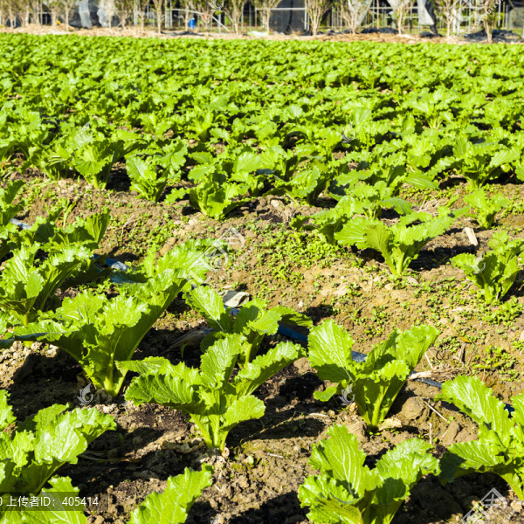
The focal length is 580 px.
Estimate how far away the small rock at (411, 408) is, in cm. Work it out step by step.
Edge pixels: (419, 399), (403, 421)
Real size: about 15.2 cm
Apparent size = sqrt((419 - 403)^2 + (421 - 399)^2) = 27 px
Depth = focal length * real size / apparent size = 580 * 15.2 / 27 = 326.5 cm
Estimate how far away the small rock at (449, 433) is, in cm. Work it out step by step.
Edge pixels: (457, 421), (443, 445)
Real size: about 14.1 cm
Apparent size = sqrt((457 - 443)^2 + (445 - 421)^2) = 28 px
Depth = focal length * real size / apparent size = 580 * 14.1 / 28 = 292.1 cm
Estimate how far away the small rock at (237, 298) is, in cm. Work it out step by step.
Edge pixels: (222, 296), (248, 299)
Real size: about 19.7 cm
Apparent size = sqrt((248 - 222)^2 + (299 - 296)^2) = 26 px
Depth = focal length * real size / apparent size = 580 * 19.7 / 26 = 439.5 cm
